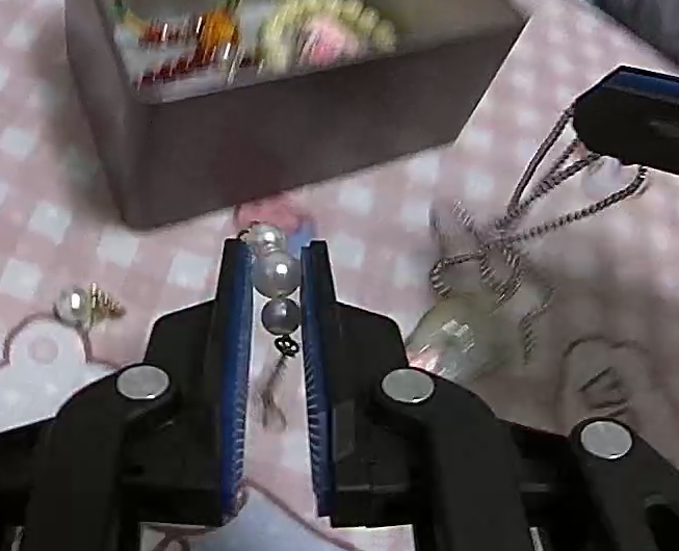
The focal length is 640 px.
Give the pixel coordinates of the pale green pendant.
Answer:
[454, 345]

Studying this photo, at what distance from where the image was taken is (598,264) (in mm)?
253

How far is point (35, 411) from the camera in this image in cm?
16.7

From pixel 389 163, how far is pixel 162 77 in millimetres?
93

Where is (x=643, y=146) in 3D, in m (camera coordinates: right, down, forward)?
(0.077, -0.028, 0.148)

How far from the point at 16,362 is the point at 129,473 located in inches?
4.63

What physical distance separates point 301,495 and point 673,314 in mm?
173

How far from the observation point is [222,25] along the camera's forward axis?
0.240 meters

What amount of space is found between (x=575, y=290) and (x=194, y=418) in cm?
19.5

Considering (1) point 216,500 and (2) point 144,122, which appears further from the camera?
(2) point 144,122

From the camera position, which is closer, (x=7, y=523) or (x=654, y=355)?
(x=7, y=523)

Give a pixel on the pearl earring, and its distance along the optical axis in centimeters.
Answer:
(272, 288), 12.9 centimeters

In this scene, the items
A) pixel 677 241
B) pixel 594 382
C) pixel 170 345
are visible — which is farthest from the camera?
pixel 677 241

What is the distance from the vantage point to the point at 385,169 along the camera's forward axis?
245 millimetres

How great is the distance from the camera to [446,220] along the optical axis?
24.1 cm

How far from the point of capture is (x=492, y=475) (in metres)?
0.071

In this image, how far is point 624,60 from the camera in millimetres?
334

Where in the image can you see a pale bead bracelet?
(330,23)

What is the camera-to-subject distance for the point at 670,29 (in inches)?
28.73

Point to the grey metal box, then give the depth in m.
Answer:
(324, 137), 0.203 m

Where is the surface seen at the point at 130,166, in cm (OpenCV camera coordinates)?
(-5.9, -2.9, 17.3)
